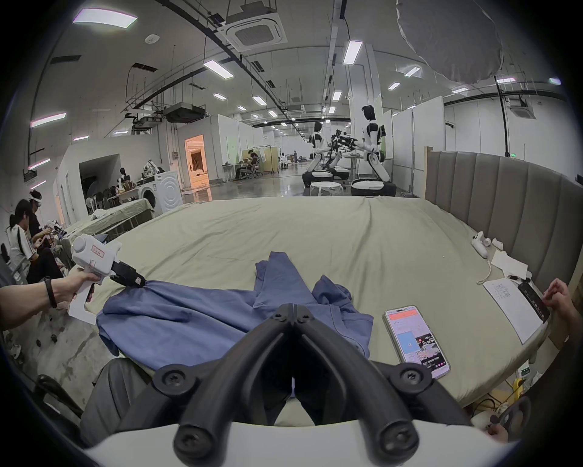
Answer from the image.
Query: distance from pixel (354,194) to pixel (185,178) (feet)? No need to be exact.
Result: Around 25 feet.
Query: How far from the camera would you say pixel (285,294) is (feet)? No need to be exact.
Result: The depth is 1 foot.
Query: So how far away from us is pixel (388,179) in this picture (feet)? No need to be exact.
Result: Approximately 8 feet.
Query: Along the viewing direction, how far away is pixel (225,160) (feet)? No need to be exact.
Result: 23 feet from the camera.
Query: At what distance from the camera does pixel (354,194) appear (feet)? No need to be exact.
Result: It's about 8 feet away.
Query: depth of pixel (180,166)
Measure in feet. No need to be exact.
Result: Roughly 22 feet.
